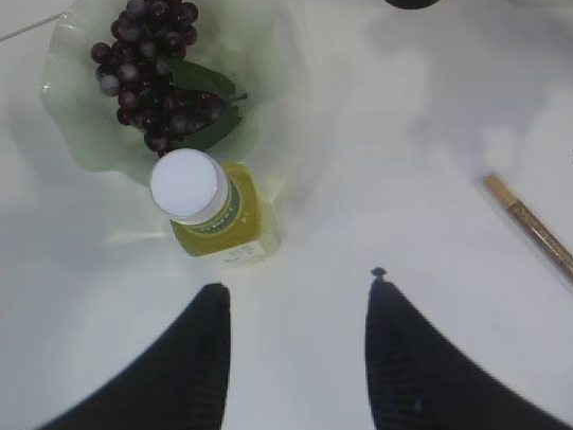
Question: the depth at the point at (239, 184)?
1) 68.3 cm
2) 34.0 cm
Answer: 2

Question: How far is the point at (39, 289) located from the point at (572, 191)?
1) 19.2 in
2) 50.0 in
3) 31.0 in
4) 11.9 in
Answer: 1

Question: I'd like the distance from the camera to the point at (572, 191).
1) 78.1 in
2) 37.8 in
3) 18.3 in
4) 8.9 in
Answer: 3

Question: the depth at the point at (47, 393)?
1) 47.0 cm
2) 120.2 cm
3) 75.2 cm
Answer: 1

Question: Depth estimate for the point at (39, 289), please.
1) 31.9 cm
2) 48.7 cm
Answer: 2

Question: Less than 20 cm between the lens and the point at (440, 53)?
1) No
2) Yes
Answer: 1

